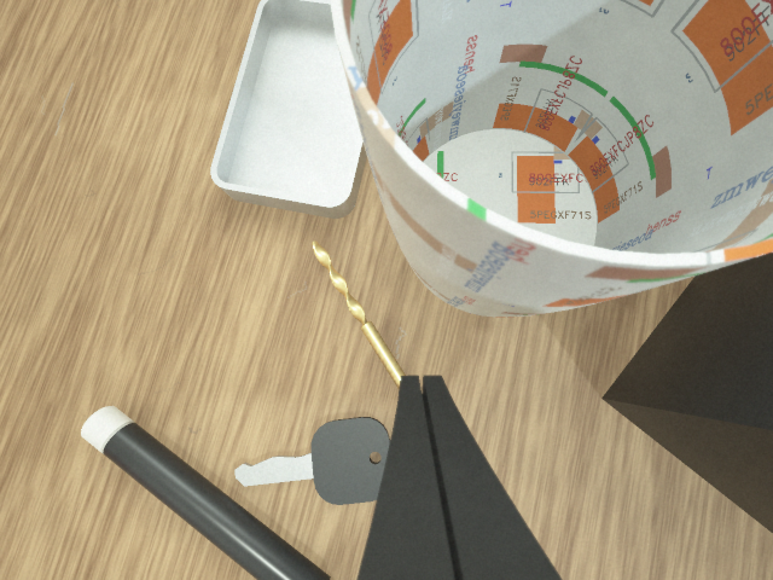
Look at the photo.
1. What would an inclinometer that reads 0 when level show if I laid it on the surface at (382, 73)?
88 degrees.
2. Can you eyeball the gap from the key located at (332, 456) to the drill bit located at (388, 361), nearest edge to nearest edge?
0.01 m.
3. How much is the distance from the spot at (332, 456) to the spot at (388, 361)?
0.04 m.
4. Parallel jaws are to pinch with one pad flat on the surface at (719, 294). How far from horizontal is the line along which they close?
0 degrees.
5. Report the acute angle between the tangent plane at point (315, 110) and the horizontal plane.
0 degrees.
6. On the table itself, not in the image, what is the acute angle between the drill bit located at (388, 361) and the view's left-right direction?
57 degrees.
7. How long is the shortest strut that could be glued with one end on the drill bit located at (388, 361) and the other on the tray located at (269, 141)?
0.01 m.
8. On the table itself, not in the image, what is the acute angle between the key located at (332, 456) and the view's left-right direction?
7 degrees.
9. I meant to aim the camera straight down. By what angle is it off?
11 degrees.
